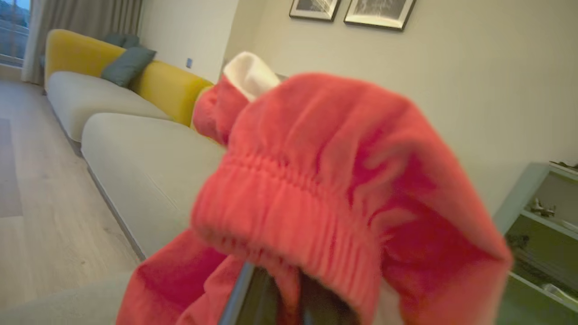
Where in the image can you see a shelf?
[542, 216]

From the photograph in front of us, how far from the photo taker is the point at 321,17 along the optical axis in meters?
1.793

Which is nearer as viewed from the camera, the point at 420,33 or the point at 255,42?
the point at 420,33

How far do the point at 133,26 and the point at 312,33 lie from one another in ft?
8.789

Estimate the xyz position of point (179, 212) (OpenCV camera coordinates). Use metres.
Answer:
(-0.317, 0.144, 0.660)

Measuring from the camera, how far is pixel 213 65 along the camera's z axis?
208.3cm

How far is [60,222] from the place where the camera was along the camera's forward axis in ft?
2.922

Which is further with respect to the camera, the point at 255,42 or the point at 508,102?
the point at 255,42

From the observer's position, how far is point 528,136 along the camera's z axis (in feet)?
3.413

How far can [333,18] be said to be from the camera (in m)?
1.728

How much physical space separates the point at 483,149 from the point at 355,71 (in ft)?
3.010

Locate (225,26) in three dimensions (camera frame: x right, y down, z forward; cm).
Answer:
(-56.0, -122.2, 199.4)

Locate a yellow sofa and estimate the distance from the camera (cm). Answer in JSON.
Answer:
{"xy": [171, 85], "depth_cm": 179.3}

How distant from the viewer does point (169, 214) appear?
66.8 cm

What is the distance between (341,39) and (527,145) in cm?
130.6

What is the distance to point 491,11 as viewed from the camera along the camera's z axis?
1.138 m

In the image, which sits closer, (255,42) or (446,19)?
(446,19)

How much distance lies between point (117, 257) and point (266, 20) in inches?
85.91

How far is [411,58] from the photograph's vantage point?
1.382 meters

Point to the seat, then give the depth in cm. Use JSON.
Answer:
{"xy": [149, 167], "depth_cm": 82.5}
